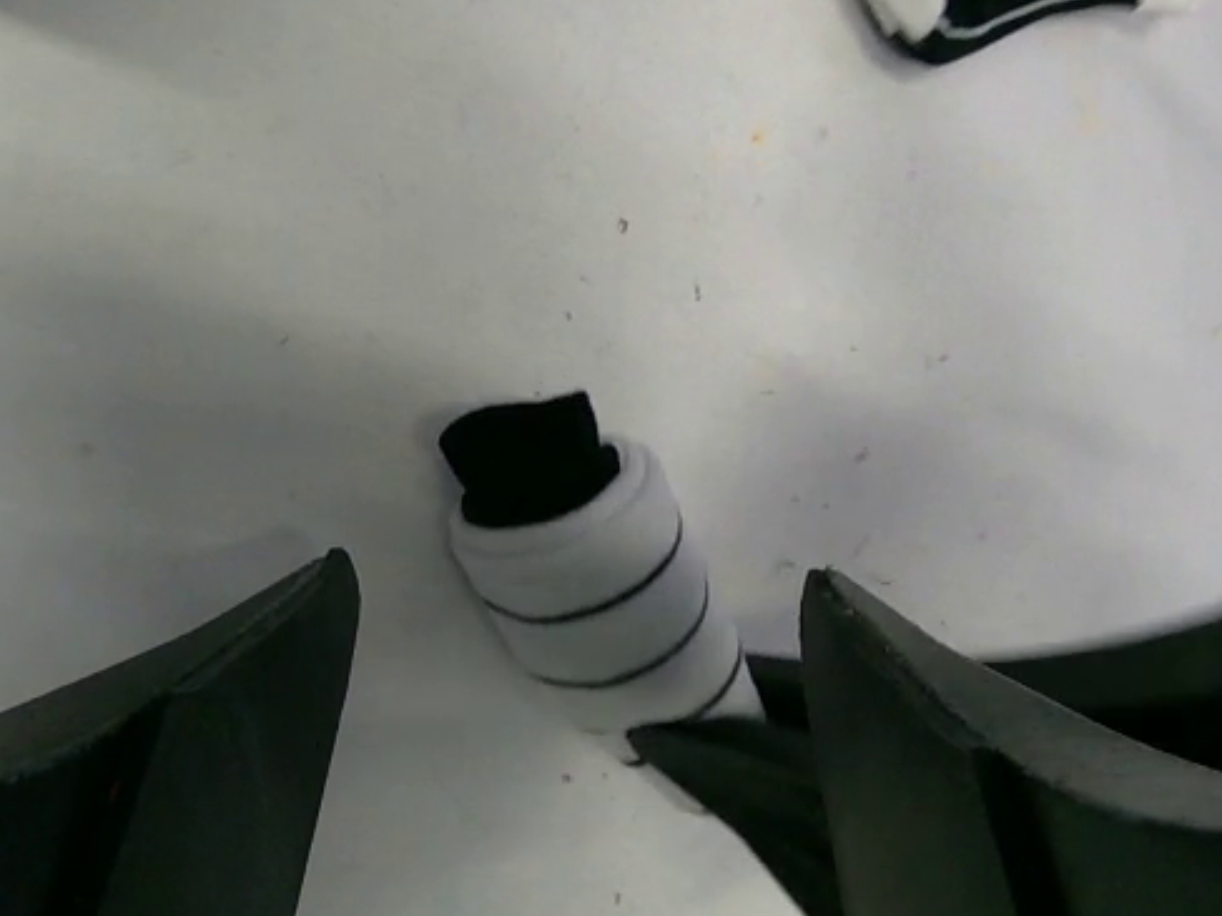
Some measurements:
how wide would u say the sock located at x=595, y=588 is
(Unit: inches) 1.5 inches
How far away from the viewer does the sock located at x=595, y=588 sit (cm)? 17.0 centimetres
